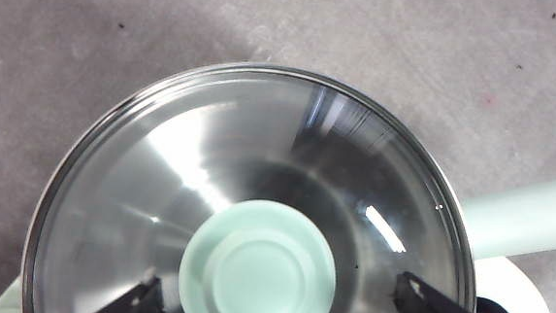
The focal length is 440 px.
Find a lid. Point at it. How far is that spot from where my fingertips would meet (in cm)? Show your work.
Where the fingertips would meet: pixel (283, 288), depth: about 12.3 cm
Lid: pixel (254, 280), depth: about 11.6 cm
Ahead = object depth - fingertip depth = 11.6 - 12.3 = -0.7 cm
Right of the fingertips: about -0.8 cm
Down from the fingertips: about -0.4 cm
Distance = sqrt(ahead^2 + right^2 + down^2) = sqrt((-0.7)^2 + (-0.8)^2 + (-0.4)^2) = 1.1 cm
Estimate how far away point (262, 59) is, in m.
0.323
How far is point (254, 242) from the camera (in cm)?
11.8
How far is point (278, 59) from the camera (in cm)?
32.4
